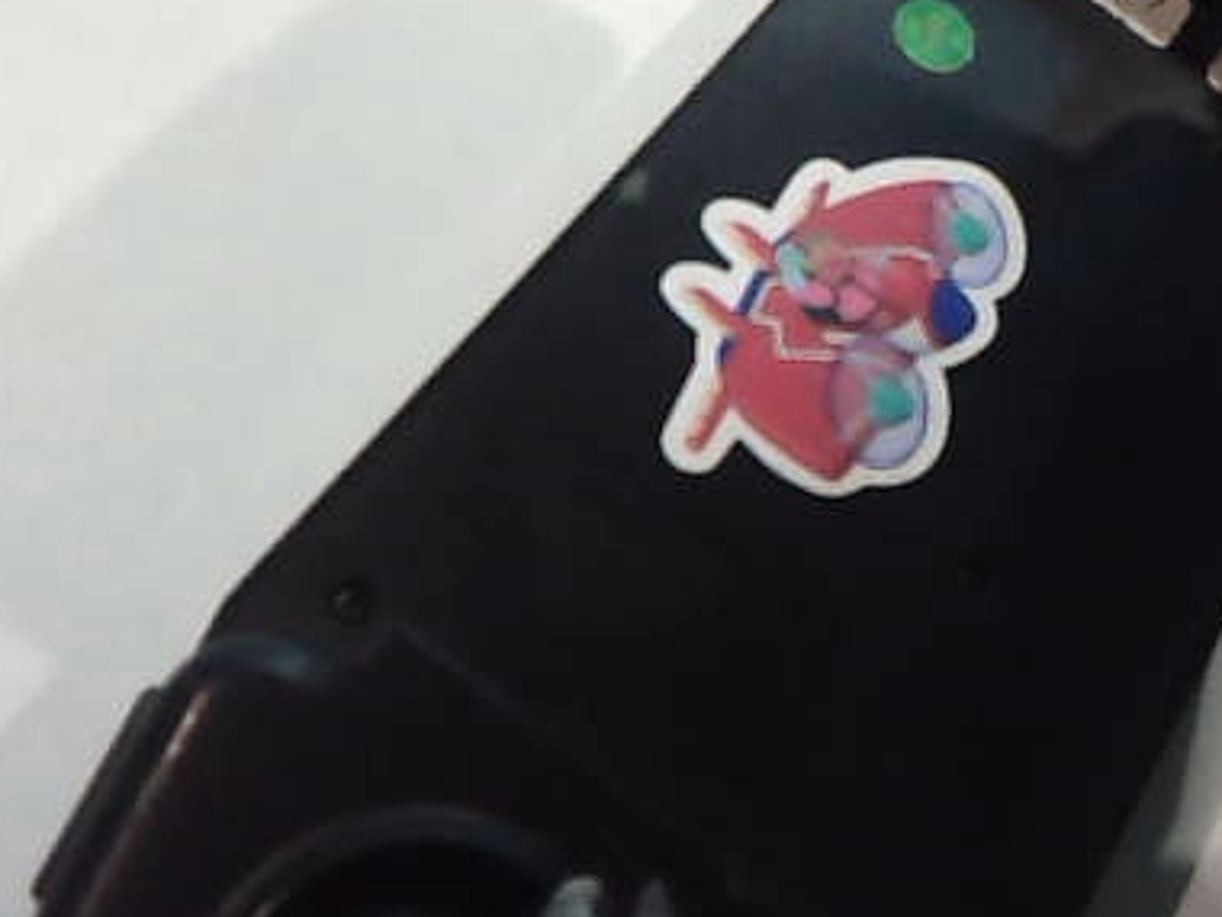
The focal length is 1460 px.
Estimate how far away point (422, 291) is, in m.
0.169
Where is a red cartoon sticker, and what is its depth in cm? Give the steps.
Pixel: (860, 284)
Edges: (693, 330), (996, 324)
Size in the image = √((996 - 693)² + (330 - 324)²) = 303 px
Actual size ≈ 3.2 cm
Depth = focal length · actual size / size in the image = 1460 · 3.2 / 303 = 15.4 cm
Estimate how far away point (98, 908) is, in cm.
10.6
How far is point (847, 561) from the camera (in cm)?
13.8
